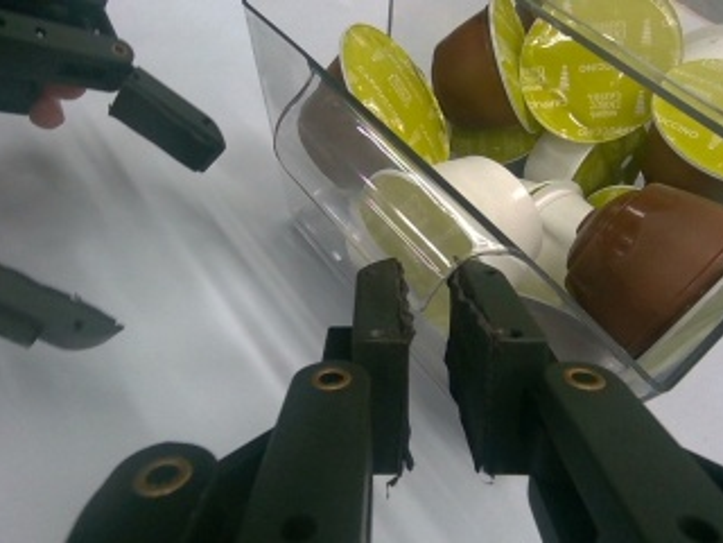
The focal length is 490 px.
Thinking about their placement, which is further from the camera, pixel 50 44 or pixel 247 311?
pixel 247 311

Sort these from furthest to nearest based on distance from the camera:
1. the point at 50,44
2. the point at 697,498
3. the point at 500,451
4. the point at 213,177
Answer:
the point at 213,177
the point at 50,44
the point at 500,451
the point at 697,498

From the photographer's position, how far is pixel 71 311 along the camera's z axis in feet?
0.465

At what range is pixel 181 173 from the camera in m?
0.242

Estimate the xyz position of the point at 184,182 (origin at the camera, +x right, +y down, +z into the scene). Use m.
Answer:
(-0.085, -0.043, 0.239)

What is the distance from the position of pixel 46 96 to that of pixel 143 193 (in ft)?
0.207

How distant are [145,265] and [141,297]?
0.015 meters

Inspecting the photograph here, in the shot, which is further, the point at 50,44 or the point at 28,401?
the point at 28,401

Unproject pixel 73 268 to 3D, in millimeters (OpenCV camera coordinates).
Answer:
(-123, -1, 214)

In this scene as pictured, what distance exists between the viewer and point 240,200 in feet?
0.768

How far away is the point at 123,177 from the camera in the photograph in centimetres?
24.1

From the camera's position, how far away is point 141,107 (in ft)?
0.601

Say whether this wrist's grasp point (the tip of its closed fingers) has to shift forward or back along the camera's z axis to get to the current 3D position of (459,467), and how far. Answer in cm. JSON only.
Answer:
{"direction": "forward", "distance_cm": 6.1}

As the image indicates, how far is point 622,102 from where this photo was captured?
0.155 meters

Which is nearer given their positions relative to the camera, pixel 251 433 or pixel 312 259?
pixel 251 433

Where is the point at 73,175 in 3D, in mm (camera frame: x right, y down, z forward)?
(-138, -46, 241)

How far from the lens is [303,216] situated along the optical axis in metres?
0.205

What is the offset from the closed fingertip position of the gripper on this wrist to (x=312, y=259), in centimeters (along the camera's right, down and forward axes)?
(-3.5, -1.2, 10.6)

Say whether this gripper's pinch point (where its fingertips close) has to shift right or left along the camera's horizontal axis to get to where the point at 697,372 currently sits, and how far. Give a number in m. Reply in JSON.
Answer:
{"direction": "right", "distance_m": 0.122}

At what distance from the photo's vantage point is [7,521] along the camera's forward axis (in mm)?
164

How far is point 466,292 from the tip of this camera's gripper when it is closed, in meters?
0.023

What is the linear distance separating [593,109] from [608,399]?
0.414 ft

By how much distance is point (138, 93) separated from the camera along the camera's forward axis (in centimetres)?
17.9

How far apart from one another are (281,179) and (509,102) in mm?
116

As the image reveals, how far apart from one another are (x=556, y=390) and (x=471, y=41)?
14.2 cm

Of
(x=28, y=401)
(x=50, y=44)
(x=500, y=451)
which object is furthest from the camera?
(x=28, y=401)

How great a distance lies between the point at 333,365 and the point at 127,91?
0.154 metres
